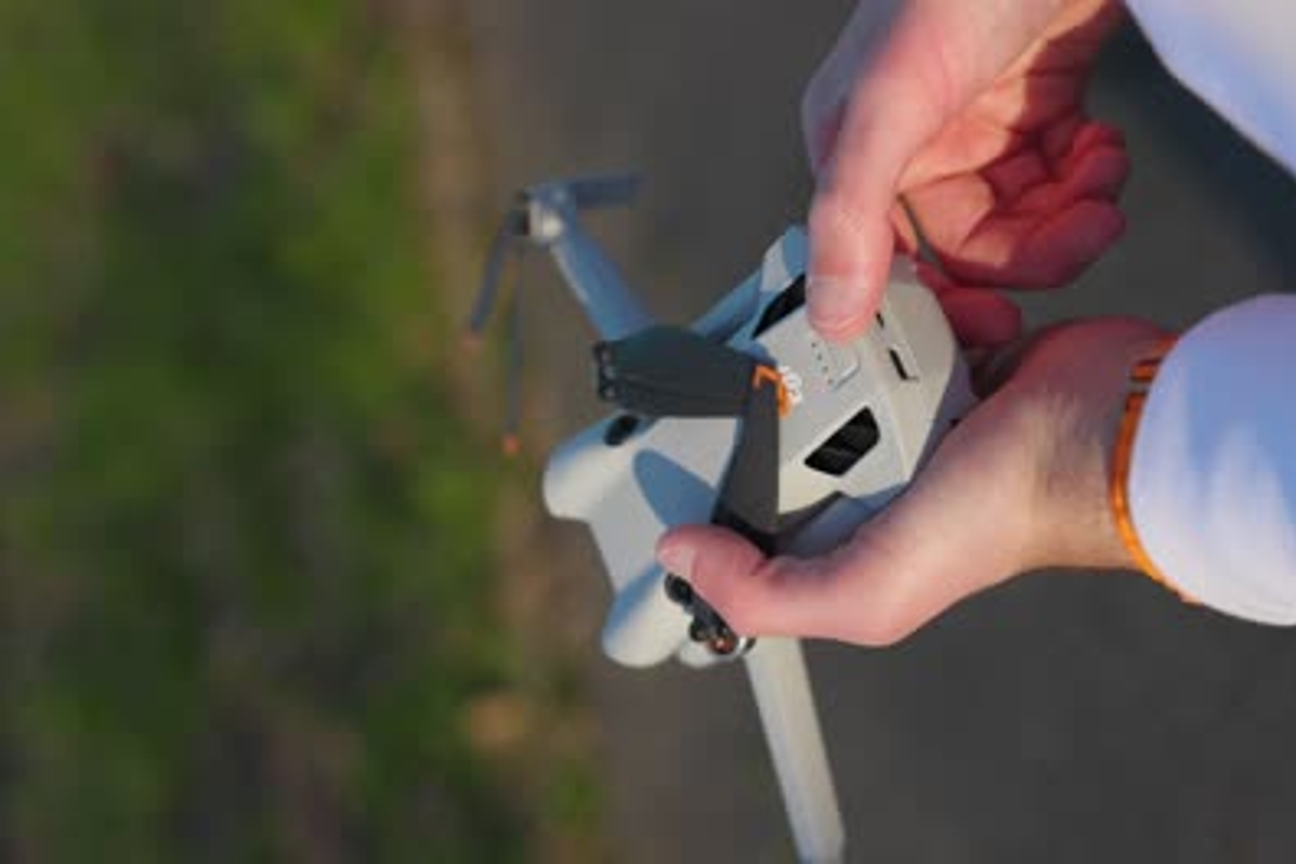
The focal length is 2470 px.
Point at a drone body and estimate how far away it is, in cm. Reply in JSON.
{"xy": [816, 443], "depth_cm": 69.1}
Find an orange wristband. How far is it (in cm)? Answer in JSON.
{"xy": [1127, 459], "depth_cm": 61.2}
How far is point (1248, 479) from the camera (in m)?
0.576
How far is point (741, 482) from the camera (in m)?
0.701
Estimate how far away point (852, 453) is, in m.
0.687
